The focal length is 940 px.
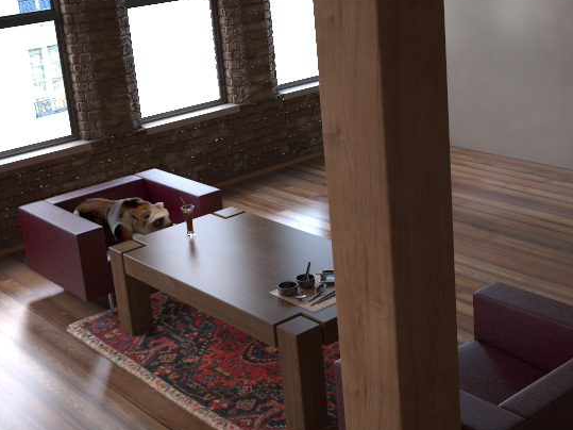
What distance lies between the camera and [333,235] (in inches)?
124

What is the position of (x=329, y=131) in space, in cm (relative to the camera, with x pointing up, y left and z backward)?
(27, -14, -302)

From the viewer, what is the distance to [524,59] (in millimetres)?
8067

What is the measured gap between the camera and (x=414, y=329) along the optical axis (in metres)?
3.08

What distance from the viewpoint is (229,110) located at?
327 inches

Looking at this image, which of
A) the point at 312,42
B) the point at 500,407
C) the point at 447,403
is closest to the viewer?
the point at 447,403

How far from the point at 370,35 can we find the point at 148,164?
5365 mm

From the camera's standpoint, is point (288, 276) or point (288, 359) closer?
point (288, 359)

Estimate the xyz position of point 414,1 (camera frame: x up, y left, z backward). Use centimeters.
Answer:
(64, -38, -278)

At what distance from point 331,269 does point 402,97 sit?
2252 mm

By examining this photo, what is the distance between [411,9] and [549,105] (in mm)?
5567

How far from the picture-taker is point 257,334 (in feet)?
15.0

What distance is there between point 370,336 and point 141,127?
511cm

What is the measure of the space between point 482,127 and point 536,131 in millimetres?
616

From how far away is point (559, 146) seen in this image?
804 centimetres

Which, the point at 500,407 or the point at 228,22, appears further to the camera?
the point at 228,22

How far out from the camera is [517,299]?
4.34 metres

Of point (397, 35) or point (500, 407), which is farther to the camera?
point (500, 407)

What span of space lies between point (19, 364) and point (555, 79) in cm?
491

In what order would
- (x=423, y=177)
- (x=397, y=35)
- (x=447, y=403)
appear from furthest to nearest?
1. (x=447, y=403)
2. (x=423, y=177)
3. (x=397, y=35)

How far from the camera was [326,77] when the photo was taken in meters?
2.95

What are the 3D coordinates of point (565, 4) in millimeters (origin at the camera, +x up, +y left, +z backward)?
(1726, -2292, -7593)

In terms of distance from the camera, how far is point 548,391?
357cm
